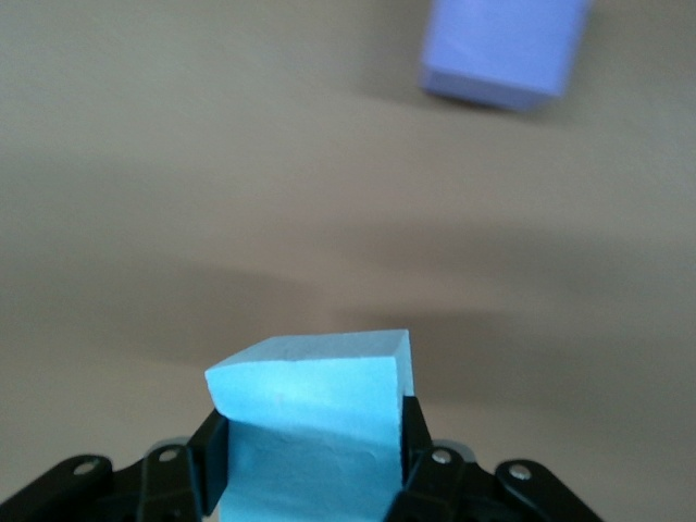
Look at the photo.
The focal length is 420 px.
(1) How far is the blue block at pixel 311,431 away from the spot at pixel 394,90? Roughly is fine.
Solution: 0.19m.
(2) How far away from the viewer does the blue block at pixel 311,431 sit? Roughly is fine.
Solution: 0.13m.
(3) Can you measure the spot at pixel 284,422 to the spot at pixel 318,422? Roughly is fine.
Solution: 0.01m.
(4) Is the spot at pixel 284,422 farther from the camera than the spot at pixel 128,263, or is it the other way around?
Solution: The spot at pixel 128,263.
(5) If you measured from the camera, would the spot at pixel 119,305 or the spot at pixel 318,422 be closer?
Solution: The spot at pixel 318,422.
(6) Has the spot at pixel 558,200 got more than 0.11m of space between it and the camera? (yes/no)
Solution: Yes.
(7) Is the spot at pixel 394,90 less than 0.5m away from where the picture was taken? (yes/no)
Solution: Yes.
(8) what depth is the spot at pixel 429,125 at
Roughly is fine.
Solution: 0.25m.
